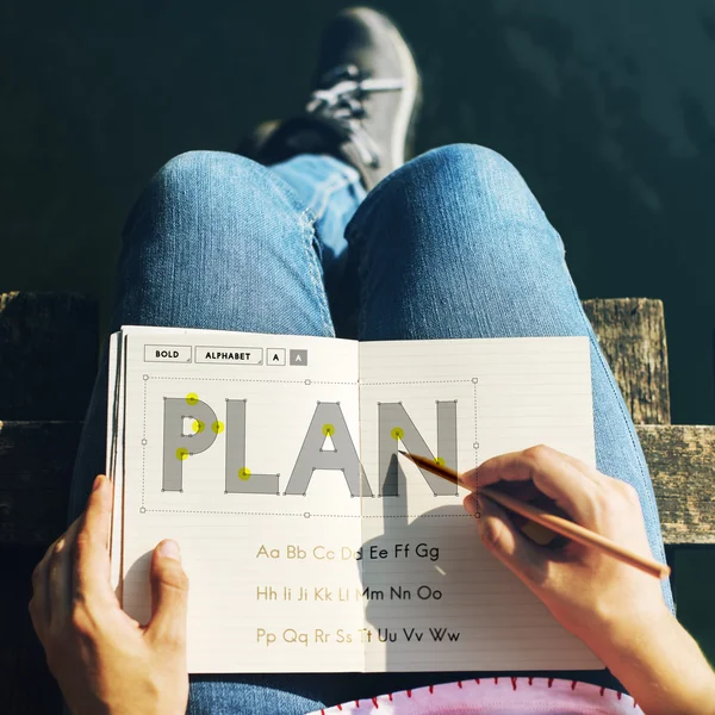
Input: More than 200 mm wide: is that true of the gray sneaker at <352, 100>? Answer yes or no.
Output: no
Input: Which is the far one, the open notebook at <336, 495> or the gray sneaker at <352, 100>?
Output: The gray sneaker, by depth.
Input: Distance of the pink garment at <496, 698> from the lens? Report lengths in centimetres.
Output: 67.8 cm.
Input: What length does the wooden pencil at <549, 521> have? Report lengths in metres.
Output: 0.166 m or so.
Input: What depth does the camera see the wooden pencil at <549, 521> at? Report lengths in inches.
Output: I'd say 25.8 in.
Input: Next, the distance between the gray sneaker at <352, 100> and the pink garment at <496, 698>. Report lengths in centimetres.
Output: Just about 64.4 cm.
